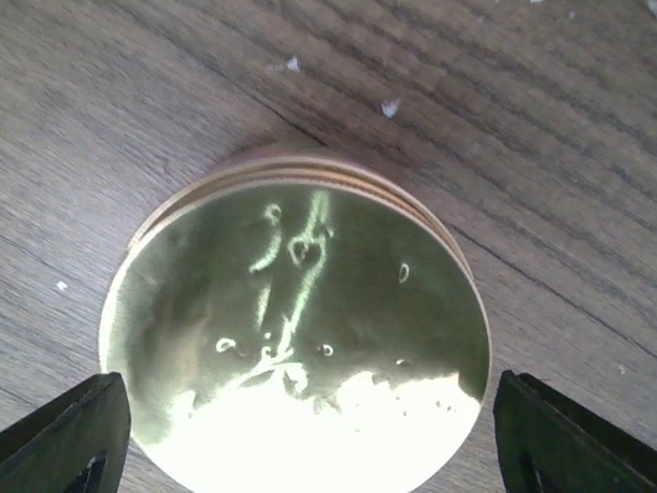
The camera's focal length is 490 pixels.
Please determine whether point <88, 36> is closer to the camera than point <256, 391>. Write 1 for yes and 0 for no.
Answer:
0
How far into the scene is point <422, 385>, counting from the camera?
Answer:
The range from the camera to point <422, 385> is 10.5cm.
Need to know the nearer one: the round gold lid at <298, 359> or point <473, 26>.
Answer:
Of the round gold lid at <298, 359> and point <473, 26>, the shallower in depth is the round gold lid at <298, 359>.
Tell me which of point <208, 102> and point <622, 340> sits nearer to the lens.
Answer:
Measured from the camera, the closer of point <208, 102> and point <622, 340> is point <208, 102>.
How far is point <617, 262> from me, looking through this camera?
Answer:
Looking through the camera, point <617, 262> is about 17.8cm away.
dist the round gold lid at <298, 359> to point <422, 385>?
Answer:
As the crow flies, the round gold lid at <298, 359> to point <422, 385> is 2.7cm.
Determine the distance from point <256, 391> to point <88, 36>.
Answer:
Taking depth into account, point <256, 391> and point <88, 36> are 11.8cm apart.
